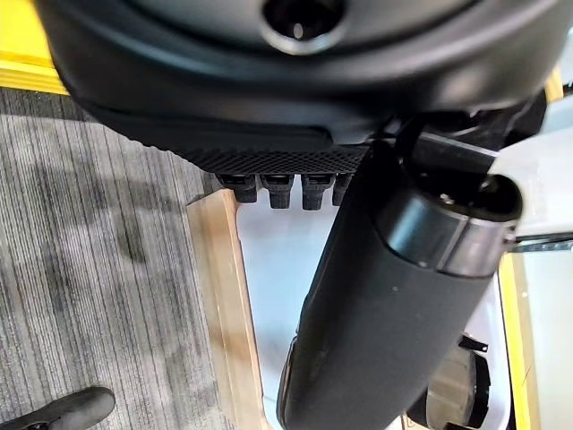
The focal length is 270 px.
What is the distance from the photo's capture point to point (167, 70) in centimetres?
4.5

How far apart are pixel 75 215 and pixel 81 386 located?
308 mm

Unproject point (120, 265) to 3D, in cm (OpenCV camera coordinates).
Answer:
(-35.3, 8.1, 53.4)

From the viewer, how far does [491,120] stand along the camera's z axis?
5.1cm

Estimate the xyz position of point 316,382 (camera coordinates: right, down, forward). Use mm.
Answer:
(4, 40, 68)

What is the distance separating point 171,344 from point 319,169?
0.62 meters

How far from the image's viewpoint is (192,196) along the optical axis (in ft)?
2.10

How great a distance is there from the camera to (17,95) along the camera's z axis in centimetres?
46.0

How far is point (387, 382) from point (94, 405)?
63.0cm

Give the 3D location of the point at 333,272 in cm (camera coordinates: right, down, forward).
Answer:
(0.8, 1.1, 6.1)

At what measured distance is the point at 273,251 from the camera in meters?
0.43

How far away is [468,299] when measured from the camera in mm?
55

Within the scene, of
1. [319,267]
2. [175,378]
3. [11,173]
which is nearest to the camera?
[319,267]

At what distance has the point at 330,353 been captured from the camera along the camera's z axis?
0.209 ft

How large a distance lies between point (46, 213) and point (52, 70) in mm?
257

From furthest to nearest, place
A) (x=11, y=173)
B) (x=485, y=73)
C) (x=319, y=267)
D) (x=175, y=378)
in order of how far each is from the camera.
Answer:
(x=175, y=378), (x=11, y=173), (x=319, y=267), (x=485, y=73)

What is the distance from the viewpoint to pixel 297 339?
7.4 centimetres

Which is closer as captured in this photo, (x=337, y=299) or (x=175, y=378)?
(x=337, y=299)

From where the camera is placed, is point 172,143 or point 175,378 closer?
point 172,143

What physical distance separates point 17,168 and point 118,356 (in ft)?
1.24

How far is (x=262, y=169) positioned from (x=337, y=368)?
72 millimetres

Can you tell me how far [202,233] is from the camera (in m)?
0.62
